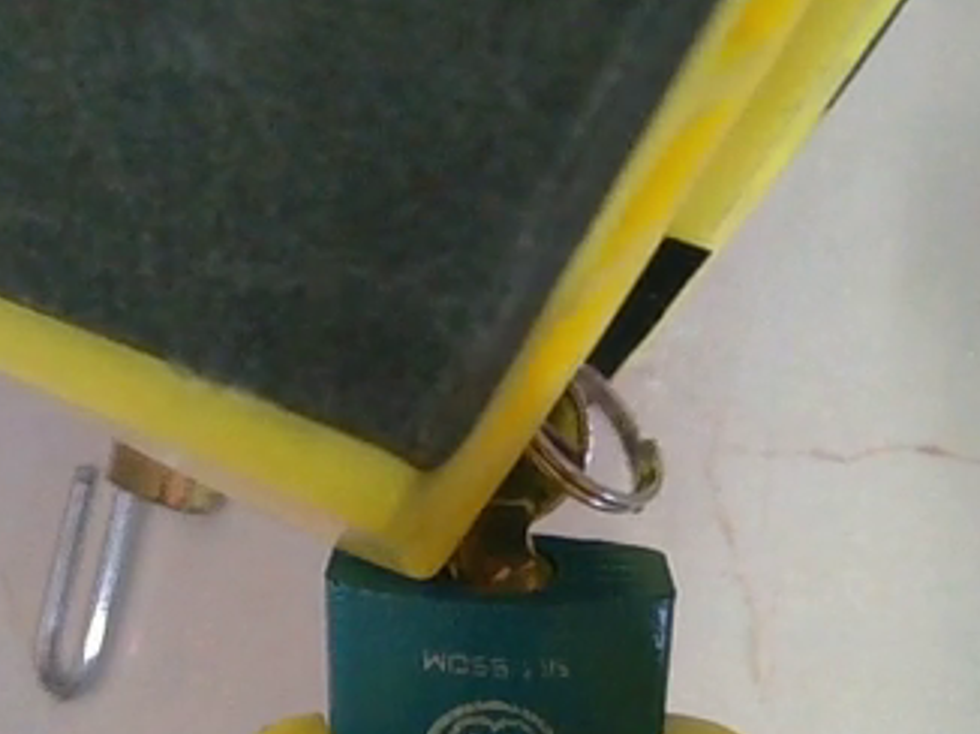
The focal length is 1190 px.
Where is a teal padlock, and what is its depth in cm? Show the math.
Location: (491, 717)
Endpoints: (329, 715), (662, 715)
Size in the image = 662 - 329 = 333 px
Real size: about 2.4 cm
Distance from the camera = focal length * real size / size in the image = 1190 * 2.4 / 333 = 8.6 cm
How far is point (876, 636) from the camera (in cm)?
17.4
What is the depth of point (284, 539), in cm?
24.4
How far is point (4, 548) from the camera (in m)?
0.300
